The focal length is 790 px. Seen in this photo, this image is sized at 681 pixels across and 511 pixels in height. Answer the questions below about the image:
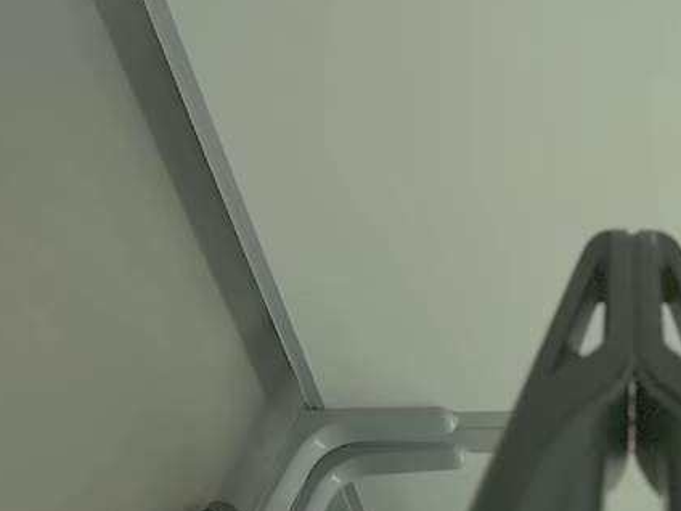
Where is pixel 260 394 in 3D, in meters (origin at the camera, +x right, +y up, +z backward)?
(-0.088, -0.167, -1.041)

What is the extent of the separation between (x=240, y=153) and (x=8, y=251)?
20.8 cm

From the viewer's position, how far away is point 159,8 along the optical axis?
0.742 meters

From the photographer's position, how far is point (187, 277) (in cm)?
90.6

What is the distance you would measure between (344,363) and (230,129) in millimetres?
308

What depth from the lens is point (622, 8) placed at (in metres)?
0.593

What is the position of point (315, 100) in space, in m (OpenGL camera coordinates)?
(-0.020, 0.141, -0.747)

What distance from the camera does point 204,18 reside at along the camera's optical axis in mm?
733

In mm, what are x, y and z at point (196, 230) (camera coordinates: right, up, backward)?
(-143, 28, -921)

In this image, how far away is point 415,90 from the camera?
70.6 cm

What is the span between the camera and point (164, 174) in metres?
0.872

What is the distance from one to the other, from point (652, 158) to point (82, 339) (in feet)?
1.707

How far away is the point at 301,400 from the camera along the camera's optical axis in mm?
1132

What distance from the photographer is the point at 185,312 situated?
90.7cm

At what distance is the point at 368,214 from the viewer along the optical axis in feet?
2.655

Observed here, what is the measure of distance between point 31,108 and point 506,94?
380mm

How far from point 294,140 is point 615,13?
12.85 inches
